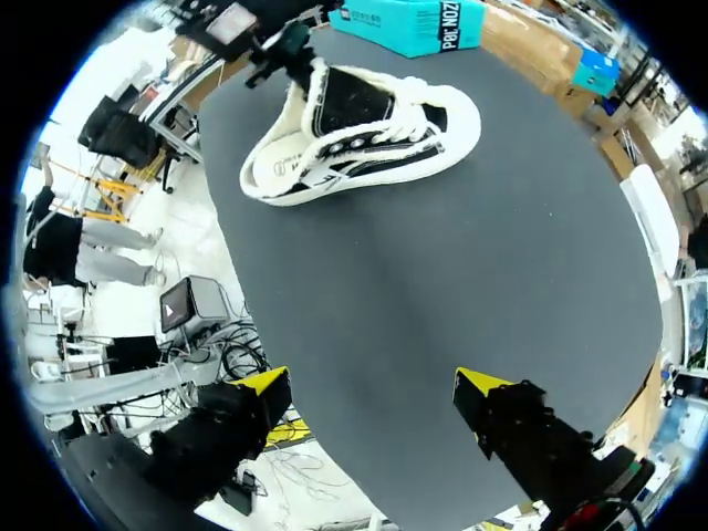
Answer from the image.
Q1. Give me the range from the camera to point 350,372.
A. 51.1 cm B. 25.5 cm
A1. B

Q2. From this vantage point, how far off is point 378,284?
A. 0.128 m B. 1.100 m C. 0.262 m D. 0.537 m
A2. C

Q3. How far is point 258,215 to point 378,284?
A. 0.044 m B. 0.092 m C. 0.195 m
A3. C

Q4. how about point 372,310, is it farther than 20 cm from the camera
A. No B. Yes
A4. B

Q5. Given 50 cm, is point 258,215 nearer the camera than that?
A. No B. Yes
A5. B

